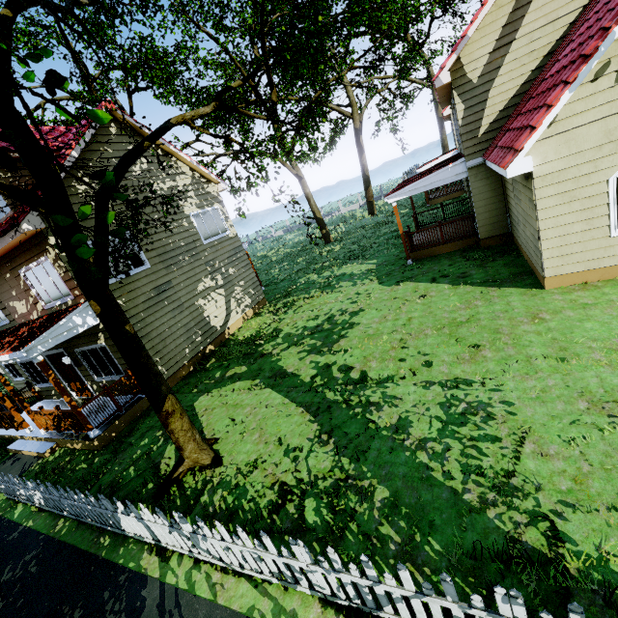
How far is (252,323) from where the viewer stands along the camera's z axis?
14.3 m

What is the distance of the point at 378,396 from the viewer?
6.62 metres

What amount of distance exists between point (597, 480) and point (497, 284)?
654cm

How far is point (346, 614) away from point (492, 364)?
4887 millimetres

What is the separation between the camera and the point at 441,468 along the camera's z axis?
4625 millimetres

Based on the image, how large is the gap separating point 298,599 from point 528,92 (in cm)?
1372

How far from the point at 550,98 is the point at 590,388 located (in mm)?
5804

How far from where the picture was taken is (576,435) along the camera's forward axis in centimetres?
436

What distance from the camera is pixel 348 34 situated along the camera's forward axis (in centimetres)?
694

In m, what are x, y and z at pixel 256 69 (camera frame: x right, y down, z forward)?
(-1.11, -5.08, 6.54)

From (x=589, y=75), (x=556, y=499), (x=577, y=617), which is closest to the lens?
(x=577, y=617)

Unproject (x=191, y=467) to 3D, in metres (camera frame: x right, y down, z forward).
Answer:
(-2.49, 3.38, 6.57)

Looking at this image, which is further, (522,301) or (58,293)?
(58,293)

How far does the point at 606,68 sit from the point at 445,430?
7.57 m

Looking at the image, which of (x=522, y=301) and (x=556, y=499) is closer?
(x=556, y=499)

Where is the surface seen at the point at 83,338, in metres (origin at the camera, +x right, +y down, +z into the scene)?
(-7.52, 0.98, 10.31)

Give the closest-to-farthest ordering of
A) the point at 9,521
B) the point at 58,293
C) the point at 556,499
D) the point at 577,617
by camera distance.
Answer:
the point at 577,617
the point at 556,499
the point at 9,521
the point at 58,293

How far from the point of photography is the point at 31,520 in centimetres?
725

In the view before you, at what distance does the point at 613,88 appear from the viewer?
19.9 feet

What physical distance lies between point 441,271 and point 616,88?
655 centimetres

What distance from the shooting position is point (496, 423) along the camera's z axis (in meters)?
5.00

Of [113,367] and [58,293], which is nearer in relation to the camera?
[58,293]

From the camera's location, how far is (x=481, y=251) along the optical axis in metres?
12.3
